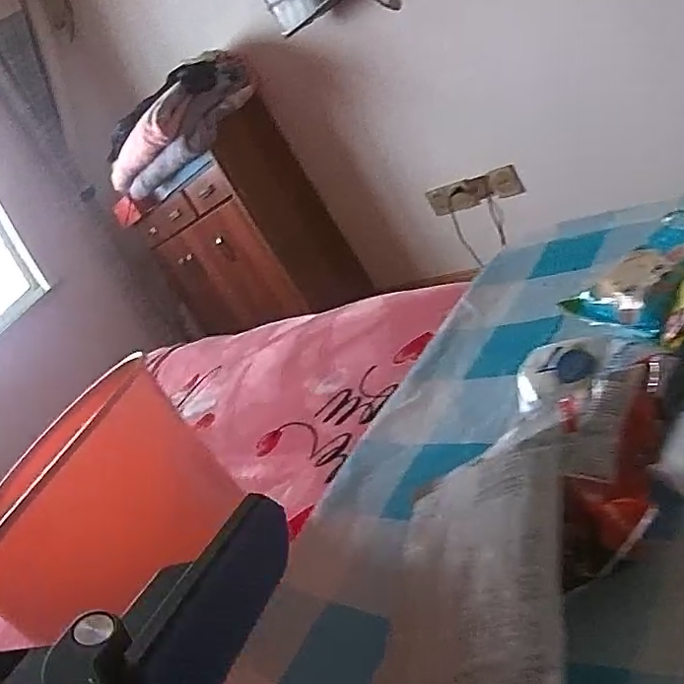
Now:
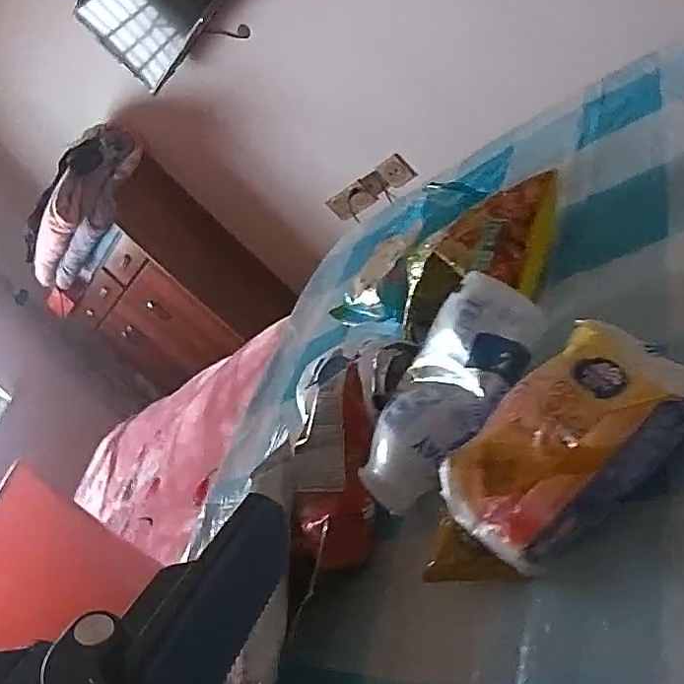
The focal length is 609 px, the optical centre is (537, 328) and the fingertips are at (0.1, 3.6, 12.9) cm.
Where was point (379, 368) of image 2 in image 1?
[660, 372]
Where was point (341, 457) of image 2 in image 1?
[612, 450]
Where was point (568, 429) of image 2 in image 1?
out of view
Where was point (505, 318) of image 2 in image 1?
out of view
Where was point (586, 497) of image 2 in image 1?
out of view
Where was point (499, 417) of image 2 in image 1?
out of view
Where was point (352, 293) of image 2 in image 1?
[595, 292]
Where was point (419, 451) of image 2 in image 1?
out of view
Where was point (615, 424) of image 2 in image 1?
out of view
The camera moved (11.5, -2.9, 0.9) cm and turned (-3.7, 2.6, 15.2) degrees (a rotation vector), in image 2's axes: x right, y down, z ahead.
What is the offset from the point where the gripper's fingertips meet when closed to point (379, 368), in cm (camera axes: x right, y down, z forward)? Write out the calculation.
In image 1: (660, 372)
Lens distortion: small
With the camera's turn undone = (660, 372) rotated by (3.7, -2.6, -15.2) degrees = (634, 303)
Disparity in x = 634 - 379 = 255 px
Pixels from centre = 634 - 537 = 97 px
Depth = (focal length * move right - pixels from centre * move ahead) / disparity = (609 * 11.5 - 97 * 0.9) / 255 = (7003.5 - 87.3) / 255 = 6916.2 / 255 = 27.1 cm
Right of the camera ≈ -7.2 cm
Down from the camera ≈ 1.8 cm
Offset = (right, down, depth) - fingertips = (-7.2, 1.8, 27.1) - (0.1, 3.6, 12.9) = (-7.3, -1.8, 14.2) cm
Between the fingers? no
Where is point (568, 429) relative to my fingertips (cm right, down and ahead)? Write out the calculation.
In image 1: out of view, so can't triangulate
Estimated depth ≈ 16.8 cm
Right of the camera = (x - centre x) * depth / focal length = (568 - 537) * 16.8 / 609 = 0.9 cm
Down from the camera = (y - centre y) * depth / focal length = (429 - 328) * 16.8 / 609 = 2.8 cm
Offset = (right, down, depth) - fingertips = (0.9, 2.8, 16.8) - (0.1, 3.6, 12.9) = (0.8, -0.8, 3.9) cm
Between the fingers? no
